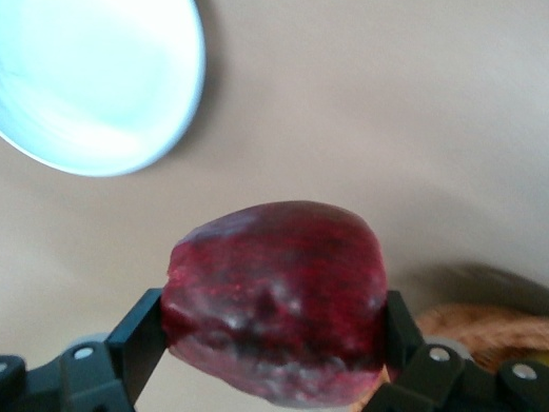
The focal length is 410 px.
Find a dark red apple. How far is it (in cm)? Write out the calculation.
Pixel: (276, 290)
Edge pixels: (161, 304), (385, 304)
Size in the image = 385 − 161 = 224 px
Actual size ≈ 7.6 cm
Depth = focal length × actual size ÷ size in the image = 410 × 7.6 ÷ 224 = 13.9 cm
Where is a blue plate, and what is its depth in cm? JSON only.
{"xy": [81, 43], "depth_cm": 31.2}
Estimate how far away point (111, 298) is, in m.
0.398
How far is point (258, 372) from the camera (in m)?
0.124
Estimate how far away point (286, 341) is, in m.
0.122
